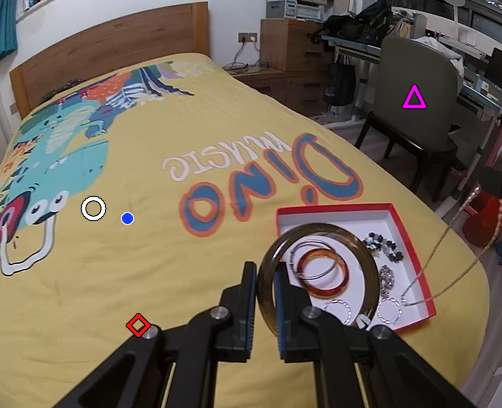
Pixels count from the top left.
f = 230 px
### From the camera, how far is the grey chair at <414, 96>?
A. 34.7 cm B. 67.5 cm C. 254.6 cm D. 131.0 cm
B. 67.5 cm

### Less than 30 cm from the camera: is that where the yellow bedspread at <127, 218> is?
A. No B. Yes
A. No

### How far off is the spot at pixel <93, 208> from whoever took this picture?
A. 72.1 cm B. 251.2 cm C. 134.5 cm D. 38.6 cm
D. 38.6 cm

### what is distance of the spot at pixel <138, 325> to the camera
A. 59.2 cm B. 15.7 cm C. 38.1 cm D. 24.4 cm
D. 24.4 cm

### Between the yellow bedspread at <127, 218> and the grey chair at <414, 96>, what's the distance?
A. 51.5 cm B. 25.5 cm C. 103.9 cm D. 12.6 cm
C. 103.9 cm

